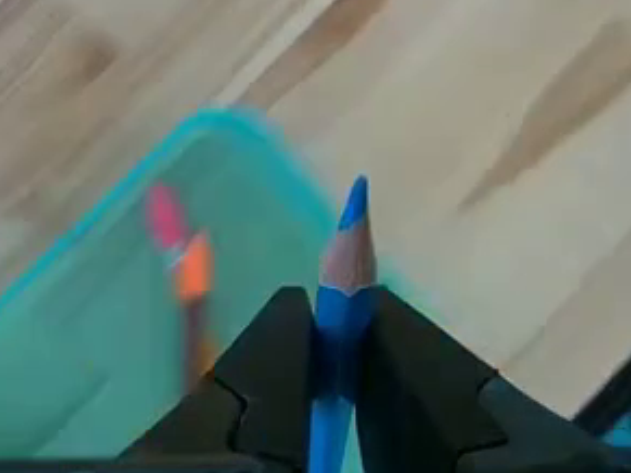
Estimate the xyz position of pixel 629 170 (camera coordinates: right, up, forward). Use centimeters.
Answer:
(14.7, 3.1, 33.7)

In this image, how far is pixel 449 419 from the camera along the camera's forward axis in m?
0.068

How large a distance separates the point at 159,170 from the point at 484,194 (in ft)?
0.474

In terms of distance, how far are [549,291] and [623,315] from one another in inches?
1.75

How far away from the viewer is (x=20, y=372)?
279 mm

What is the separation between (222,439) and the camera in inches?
2.46

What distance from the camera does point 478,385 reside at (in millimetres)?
75

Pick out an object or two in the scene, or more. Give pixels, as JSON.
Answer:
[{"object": "blue pencil", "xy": [335, 274]}]

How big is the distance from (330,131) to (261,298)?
0.076 m

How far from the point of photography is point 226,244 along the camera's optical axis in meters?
0.291

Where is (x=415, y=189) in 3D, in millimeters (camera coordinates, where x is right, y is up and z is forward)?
(43, 21, 310)

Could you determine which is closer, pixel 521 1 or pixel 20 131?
pixel 20 131

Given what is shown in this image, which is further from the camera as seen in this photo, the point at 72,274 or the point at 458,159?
the point at 458,159

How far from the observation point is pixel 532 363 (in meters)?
0.348

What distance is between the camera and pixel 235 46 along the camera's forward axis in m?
0.275

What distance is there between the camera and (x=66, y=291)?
0.277m

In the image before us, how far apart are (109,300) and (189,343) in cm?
3.8

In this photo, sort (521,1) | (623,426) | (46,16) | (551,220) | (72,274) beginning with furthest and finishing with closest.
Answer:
(623,426) → (551,220) → (521,1) → (72,274) → (46,16)
